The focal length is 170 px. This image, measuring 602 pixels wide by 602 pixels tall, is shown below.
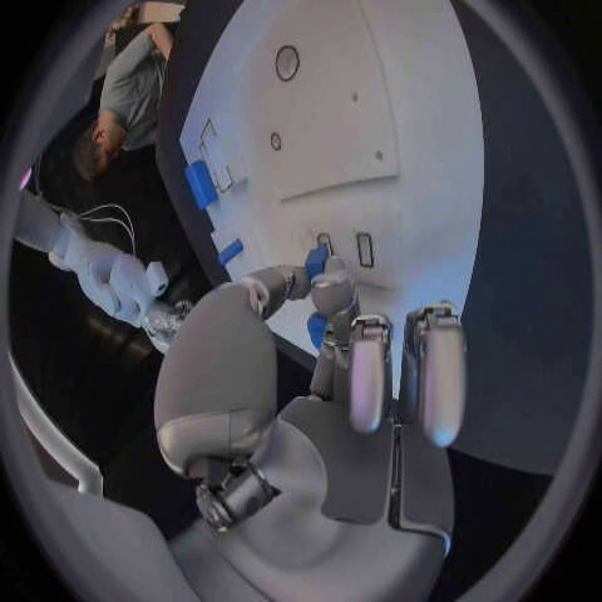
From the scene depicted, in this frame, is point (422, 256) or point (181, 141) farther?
point (181, 141)

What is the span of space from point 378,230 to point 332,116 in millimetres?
68

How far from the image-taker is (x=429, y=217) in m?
0.084

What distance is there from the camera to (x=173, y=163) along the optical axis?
269mm

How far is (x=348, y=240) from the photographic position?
0.420 ft

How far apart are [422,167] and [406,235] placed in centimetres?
3.8

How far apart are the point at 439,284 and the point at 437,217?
40 millimetres

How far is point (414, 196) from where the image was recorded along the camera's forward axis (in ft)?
0.277

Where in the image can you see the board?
[376,113]

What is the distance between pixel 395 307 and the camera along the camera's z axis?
0.138m

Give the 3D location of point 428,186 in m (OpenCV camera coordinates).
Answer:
(0.074, -0.054, 0.076)

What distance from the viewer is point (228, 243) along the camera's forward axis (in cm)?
26.5

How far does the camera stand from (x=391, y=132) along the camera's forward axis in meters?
0.069

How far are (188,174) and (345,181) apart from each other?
0.735 feet

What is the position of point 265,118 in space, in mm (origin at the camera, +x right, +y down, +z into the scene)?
(-31, -120, 107)

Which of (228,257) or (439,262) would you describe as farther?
(228,257)

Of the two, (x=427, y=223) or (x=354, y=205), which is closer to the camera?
(x=427, y=223)

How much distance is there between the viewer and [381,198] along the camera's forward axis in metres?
0.098
